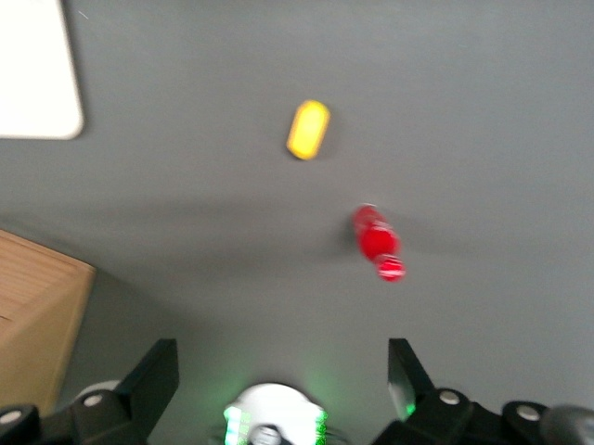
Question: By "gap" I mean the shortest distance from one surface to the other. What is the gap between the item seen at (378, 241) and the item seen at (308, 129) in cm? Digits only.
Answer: 11.1

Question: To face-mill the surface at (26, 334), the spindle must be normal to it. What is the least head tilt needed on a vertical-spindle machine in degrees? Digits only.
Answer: 88

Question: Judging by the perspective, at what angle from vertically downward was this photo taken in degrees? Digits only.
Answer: 20

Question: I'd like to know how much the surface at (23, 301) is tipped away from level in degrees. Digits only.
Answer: 88

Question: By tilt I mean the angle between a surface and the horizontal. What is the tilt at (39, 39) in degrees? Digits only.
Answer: 1

